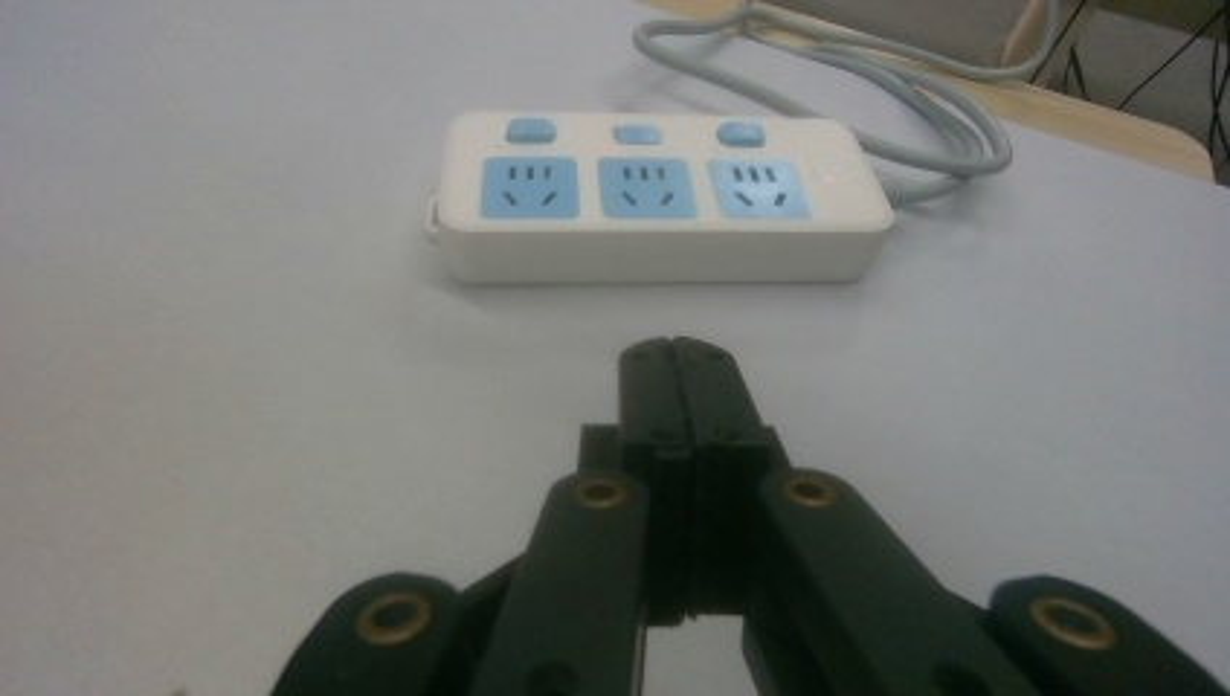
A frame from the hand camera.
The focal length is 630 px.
(1) From the image, estimate how long the power strip really is. In centimeters, please. Format: JSON
Solution: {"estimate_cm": 16.4}
(2) If I'm looking through this camera, how far away is the power strip, in centimeters? Format: JSON
Solution: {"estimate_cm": 22.8}
